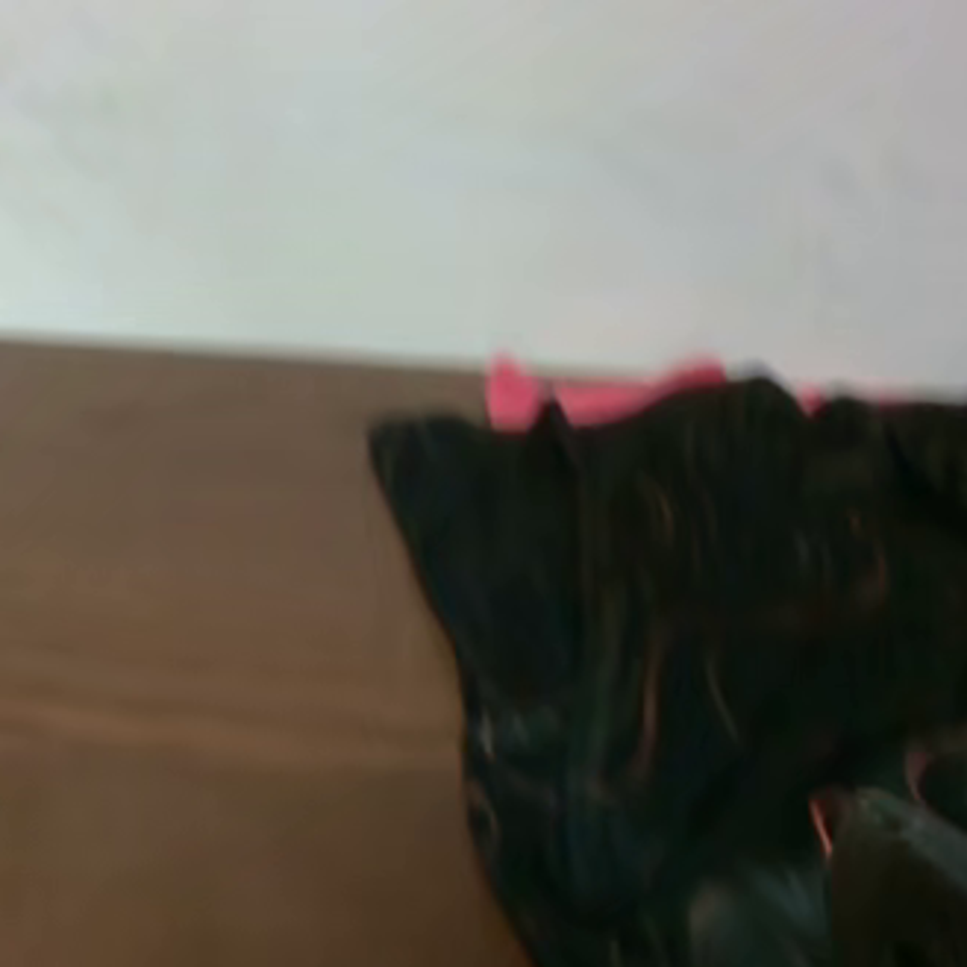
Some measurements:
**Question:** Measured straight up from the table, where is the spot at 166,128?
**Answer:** 128 mm

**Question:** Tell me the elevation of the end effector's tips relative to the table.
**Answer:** 162 mm

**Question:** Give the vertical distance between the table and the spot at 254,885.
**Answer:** 0 mm

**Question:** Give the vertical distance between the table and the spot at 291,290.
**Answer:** 40 mm

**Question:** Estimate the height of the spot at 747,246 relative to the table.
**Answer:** 86 mm

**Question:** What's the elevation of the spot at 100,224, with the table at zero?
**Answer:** 72 mm

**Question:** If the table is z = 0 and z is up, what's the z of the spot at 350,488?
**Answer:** 0 mm

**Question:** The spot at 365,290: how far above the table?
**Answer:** 43 mm

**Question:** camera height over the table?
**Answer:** 243 mm

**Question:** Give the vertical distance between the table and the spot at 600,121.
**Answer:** 147 mm

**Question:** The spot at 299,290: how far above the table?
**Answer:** 40 mm

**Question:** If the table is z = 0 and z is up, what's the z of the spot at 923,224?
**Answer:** 105 mm

